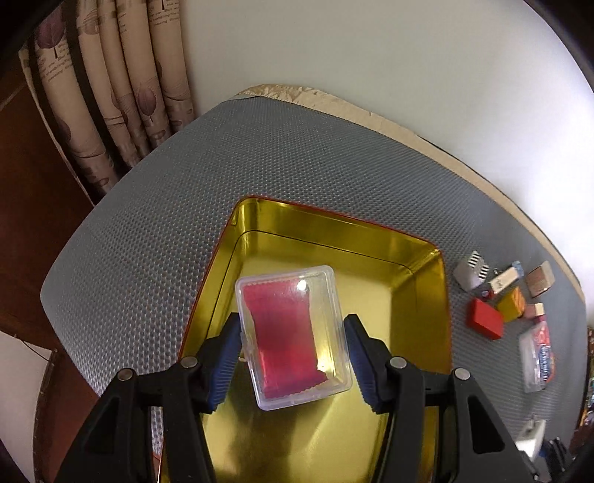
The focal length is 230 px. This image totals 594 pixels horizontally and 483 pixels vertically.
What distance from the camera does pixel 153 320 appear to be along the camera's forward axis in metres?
0.18

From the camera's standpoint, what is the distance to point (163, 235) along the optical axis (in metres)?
0.23

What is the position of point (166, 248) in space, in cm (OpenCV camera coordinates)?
(-13.6, -0.7, 22.2)

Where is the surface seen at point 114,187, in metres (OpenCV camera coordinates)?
(-0.265, -0.099, 0.257)

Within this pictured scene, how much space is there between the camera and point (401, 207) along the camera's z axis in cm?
27.9

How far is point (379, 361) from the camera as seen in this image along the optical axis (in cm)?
8.2

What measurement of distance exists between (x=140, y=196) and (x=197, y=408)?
0.29 m

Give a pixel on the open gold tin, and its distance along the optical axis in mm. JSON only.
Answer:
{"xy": [415, 268], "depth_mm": 199}

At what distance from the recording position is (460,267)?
22.5 centimetres

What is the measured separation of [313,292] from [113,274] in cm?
22.2

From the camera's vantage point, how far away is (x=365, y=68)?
0.34 meters

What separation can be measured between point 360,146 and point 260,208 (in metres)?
0.25

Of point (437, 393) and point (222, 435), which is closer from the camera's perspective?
point (437, 393)

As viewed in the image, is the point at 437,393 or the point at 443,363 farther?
the point at 443,363

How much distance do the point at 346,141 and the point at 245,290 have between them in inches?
12.43

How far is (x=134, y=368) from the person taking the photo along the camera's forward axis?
15.9 centimetres

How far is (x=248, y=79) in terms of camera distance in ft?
1.50

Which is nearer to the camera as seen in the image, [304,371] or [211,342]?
[211,342]
